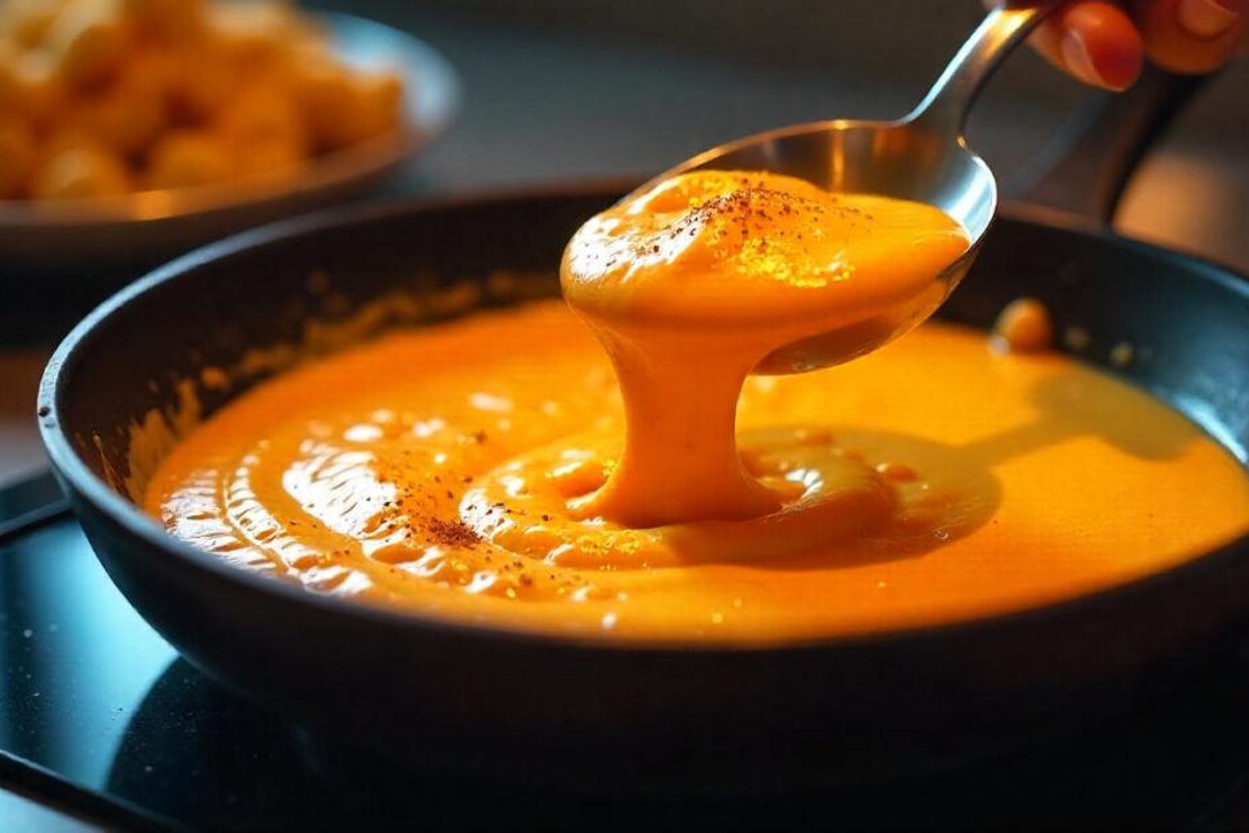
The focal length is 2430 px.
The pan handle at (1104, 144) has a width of 0.02 m.
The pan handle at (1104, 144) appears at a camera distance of 0.58 m.
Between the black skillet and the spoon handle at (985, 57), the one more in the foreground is the black skillet.
